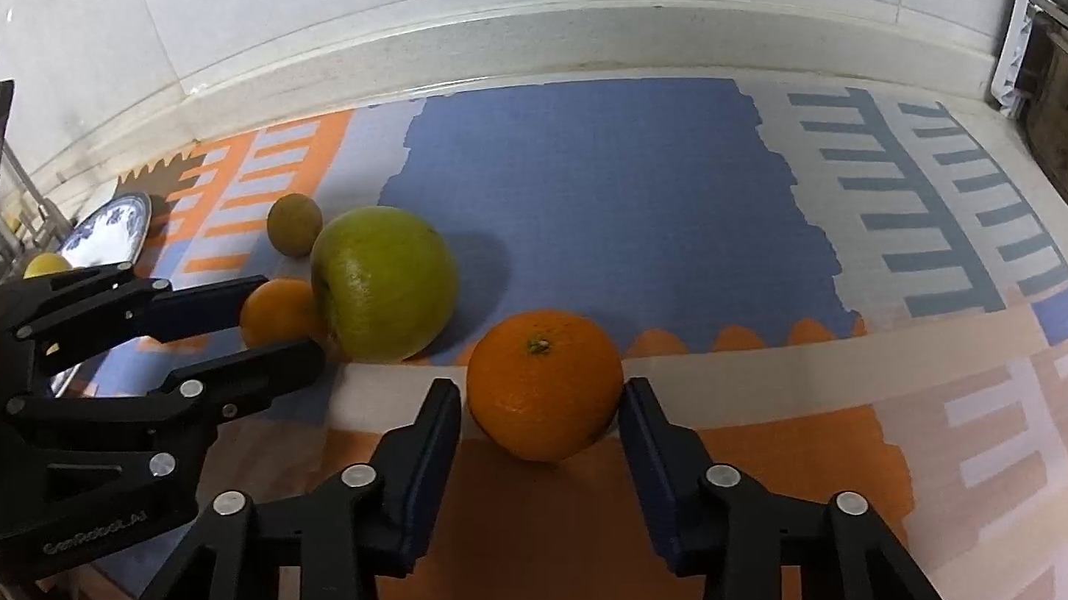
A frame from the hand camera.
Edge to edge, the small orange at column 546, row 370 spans 39 mm.
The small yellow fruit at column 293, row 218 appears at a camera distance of 175 mm.
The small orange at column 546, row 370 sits 103 mm from the camera.
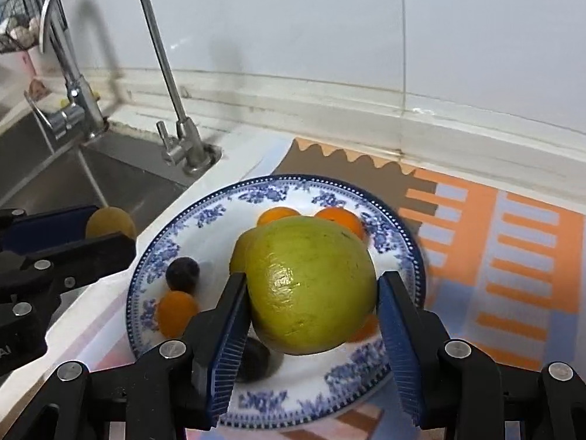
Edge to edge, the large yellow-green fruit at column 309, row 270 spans 40 mm.
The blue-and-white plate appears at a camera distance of 184 mm.
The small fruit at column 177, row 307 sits 214 mm from the camera.
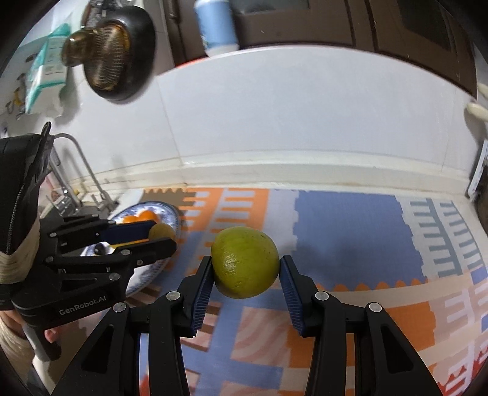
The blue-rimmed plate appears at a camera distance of 216 mm.
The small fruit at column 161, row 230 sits 157 mm from the camera.
